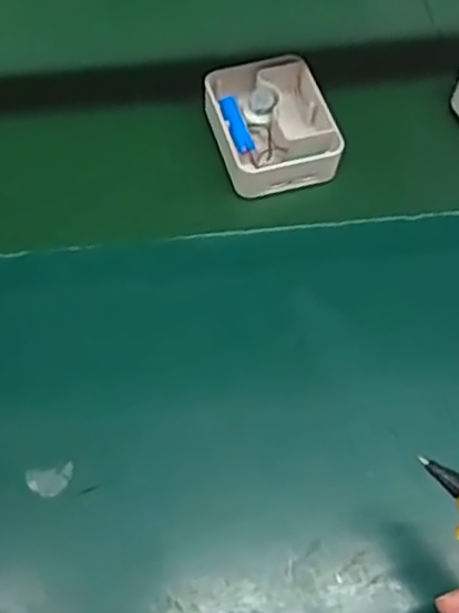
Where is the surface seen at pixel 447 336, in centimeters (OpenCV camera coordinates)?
(17.3, 2.4, 60.3)

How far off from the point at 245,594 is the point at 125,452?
0.160 meters

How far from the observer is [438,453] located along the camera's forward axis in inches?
22.79

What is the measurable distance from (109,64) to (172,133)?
0.357 ft

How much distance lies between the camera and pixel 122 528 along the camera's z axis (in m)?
0.577

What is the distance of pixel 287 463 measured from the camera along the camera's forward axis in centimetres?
60.1

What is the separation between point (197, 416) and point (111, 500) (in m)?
0.099

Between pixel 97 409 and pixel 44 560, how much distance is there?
126 millimetres

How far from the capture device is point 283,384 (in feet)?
2.018

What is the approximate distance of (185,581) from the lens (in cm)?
56.9

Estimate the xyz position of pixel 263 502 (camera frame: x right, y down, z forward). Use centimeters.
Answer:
(2.6, 15.9, 59.5)

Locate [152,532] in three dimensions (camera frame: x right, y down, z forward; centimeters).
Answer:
(-6.3, 18.2, 58.1)

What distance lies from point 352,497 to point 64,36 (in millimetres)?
608

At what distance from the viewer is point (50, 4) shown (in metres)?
0.850

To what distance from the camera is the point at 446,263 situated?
0.623 meters

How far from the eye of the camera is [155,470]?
1.969 feet

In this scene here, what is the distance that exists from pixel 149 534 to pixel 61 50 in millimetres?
563

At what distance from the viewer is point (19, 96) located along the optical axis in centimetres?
82.4
